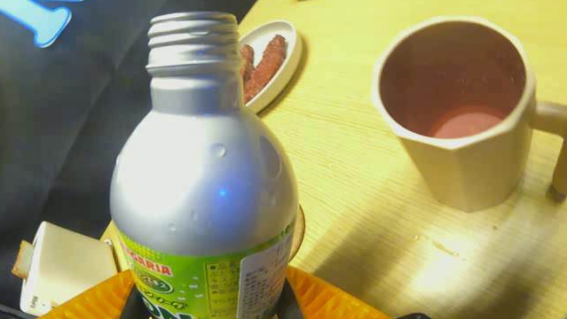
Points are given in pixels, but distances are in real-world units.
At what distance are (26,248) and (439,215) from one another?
0.528 meters

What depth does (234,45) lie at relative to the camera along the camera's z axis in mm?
77

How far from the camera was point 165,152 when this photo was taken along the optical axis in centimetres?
7.2

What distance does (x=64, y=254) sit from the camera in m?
0.291

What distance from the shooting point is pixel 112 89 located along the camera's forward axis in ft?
1.691

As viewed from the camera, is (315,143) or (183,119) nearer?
(183,119)

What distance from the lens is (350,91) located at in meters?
0.282

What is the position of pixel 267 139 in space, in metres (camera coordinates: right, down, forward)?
(-0.005, -0.007, 0.087)

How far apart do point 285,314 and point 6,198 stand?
0.676 m

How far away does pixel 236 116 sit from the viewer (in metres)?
0.082

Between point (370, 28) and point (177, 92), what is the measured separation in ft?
1.037

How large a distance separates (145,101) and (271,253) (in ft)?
1.931

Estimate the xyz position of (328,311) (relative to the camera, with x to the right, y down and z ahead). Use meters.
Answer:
(0.022, 0.068, 0.100)

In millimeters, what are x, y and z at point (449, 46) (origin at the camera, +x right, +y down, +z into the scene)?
(92, -65, 124)

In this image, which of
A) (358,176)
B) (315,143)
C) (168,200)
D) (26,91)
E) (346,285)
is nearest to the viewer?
(168,200)

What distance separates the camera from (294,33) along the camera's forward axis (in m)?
0.360

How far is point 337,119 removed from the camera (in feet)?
0.902

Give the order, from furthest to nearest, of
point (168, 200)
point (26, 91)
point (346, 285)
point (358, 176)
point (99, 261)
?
point (26, 91), point (99, 261), point (358, 176), point (346, 285), point (168, 200)

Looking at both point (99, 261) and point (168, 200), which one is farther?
point (99, 261)

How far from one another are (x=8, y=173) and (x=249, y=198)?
657 mm

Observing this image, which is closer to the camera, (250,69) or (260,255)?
(260,255)

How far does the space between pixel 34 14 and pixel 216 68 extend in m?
0.635

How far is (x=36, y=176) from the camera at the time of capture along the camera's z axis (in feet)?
1.497
